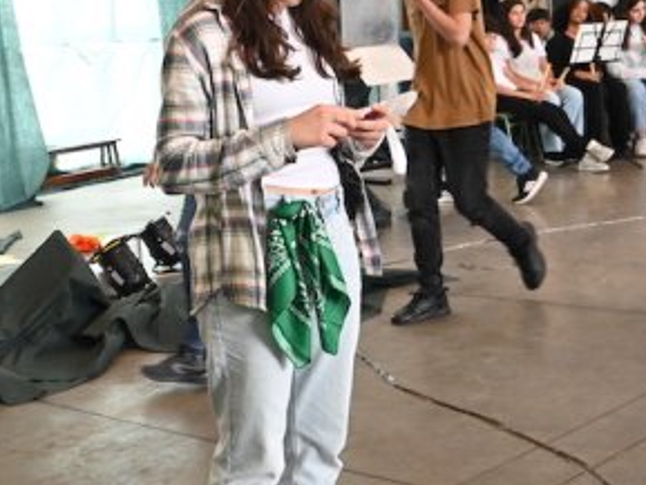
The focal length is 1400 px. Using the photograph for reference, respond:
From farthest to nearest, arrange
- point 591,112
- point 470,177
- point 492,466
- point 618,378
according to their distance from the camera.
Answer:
point 591,112 → point 470,177 → point 618,378 → point 492,466

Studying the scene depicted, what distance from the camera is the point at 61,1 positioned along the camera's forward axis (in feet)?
41.4

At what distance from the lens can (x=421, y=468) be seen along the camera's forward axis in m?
4.29

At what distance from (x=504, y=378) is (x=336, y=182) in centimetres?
249

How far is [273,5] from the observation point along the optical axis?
2.84 m

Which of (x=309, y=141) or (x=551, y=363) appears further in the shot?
(x=551, y=363)

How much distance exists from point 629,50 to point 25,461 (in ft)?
28.3

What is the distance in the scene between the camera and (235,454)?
284cm

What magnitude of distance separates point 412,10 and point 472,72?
39 cm

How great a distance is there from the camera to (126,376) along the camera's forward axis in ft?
18.5

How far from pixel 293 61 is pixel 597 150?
9.08 meters

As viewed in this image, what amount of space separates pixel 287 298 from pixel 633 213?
651cm

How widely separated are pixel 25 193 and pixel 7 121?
629 mm

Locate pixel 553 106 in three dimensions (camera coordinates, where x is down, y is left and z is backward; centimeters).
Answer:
(-108, -180, -1147)

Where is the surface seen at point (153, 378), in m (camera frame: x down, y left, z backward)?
(0.55, 0.68, -5.55)

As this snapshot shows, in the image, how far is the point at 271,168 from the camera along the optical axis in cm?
270

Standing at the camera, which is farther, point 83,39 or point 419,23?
point 83,39

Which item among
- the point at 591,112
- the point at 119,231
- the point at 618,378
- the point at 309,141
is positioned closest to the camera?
the point at 309,141

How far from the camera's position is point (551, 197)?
9956 mm

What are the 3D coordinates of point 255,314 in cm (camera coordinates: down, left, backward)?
(14, 13, -280)

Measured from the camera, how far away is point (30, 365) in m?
5.86

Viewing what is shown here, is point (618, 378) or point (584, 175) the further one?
point (584, 175)

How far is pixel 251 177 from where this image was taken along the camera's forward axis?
2.70 metres
